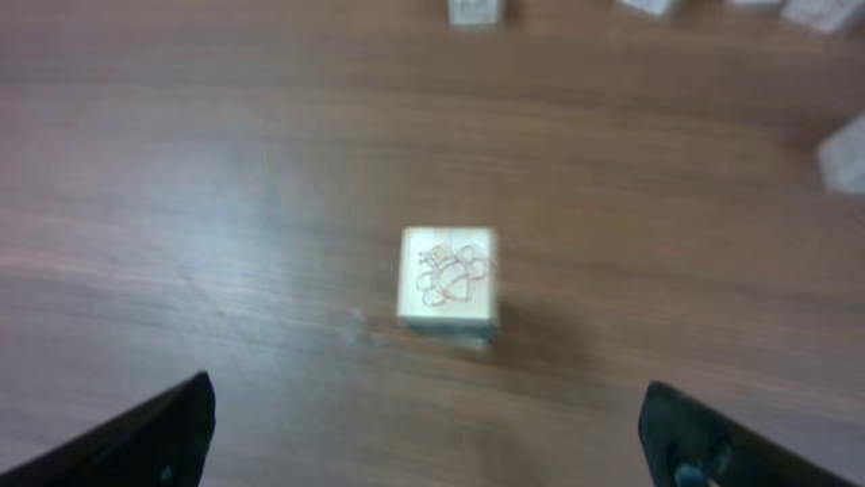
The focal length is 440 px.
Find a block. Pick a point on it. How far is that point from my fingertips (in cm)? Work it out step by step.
Where the fingertips would meet: pixel (427, 403), depth ≈ 9.5 cm
Block: pixel (449, 259), depth ≈ 14.5 cm
Ahead = object depth - fingertip depth = 14.5 - 9.5 = 5.0 cm
Right of the fingertips ≈ 0.7 cm
Down from the fingertips ≈ -2.9 cm
Straight-line distance = √(ahead² + right² + down²) = √(5.0² + 0.7² + (-2.9)²) = 5.8 cm
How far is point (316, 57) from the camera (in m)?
0.30
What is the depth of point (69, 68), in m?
0.33
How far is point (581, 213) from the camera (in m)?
0.24
